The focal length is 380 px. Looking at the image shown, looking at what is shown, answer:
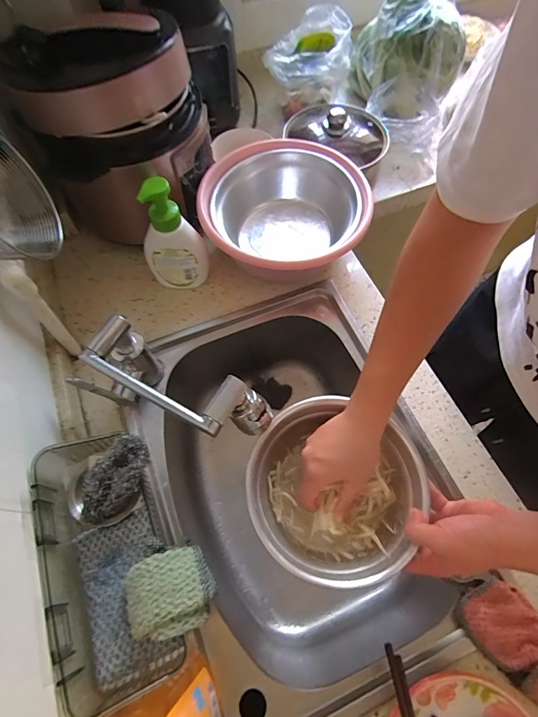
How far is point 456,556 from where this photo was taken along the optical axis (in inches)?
15.11

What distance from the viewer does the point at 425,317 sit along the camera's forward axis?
0.42m

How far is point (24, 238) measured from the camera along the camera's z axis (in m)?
0.47

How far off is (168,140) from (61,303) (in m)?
0.33

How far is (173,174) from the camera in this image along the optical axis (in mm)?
589

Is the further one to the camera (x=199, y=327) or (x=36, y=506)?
(x=199, y=327)

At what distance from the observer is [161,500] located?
53.1 centimetres

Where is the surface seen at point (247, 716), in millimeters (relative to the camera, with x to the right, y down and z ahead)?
(-24, 408, 428)

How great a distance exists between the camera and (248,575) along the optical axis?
64.9 cm

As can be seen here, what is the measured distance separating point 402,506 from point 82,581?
1.232ft

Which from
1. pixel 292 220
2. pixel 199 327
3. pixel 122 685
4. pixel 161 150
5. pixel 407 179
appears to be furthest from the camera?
pixel 407 179

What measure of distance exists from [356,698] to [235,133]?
91.7 centimetres

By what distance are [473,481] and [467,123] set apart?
1.464ft

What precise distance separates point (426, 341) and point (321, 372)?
0.39m

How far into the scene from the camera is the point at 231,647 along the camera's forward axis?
47.5 centimetres

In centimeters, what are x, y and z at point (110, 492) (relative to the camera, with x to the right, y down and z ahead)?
(-16.1, 13.6, 38.0)

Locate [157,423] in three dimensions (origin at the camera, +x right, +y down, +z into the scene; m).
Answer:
(-0.170, 0.099, 0.573)

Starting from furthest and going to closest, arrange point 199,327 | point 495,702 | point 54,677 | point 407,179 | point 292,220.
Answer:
point 407,179 > point 292,220 > point 199,327 > point 495,702 > point 54,677

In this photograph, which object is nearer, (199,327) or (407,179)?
(199,327)

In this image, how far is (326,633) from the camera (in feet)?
1.90

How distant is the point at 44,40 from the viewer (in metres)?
0.50

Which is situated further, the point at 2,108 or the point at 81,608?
the point at 2,108

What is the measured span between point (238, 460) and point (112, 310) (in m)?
0.37
